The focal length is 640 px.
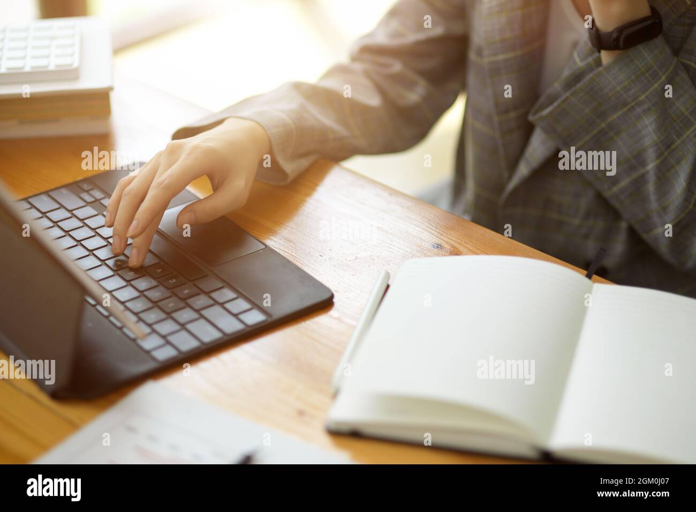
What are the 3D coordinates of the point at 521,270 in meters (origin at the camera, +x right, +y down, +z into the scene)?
(0.14, 0.01, 0.53)

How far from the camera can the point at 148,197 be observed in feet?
1.97

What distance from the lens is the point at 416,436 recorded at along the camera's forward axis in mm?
441

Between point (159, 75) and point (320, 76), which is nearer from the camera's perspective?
point (320, 76)

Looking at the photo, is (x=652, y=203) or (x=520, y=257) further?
(x=652, y=203)

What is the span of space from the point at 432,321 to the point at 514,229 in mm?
491

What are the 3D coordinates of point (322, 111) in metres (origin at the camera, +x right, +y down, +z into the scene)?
(-0.03, -0.19, 0.84)

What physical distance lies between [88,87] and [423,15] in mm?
494

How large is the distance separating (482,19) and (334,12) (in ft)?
7.32

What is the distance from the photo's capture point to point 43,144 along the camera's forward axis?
838 mm

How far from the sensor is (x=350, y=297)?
0.58 m

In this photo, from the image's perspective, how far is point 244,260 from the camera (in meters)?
0.62

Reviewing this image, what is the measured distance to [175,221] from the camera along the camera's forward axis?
671 mm

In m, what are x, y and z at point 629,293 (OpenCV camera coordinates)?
(0.23, 0.03, 0.53)

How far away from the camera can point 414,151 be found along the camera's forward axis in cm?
229

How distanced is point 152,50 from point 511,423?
2349mm

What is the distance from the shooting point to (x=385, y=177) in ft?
6.90

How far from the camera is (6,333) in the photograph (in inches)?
20.6

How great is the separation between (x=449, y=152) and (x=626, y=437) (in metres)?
1.91

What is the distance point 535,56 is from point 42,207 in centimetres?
65
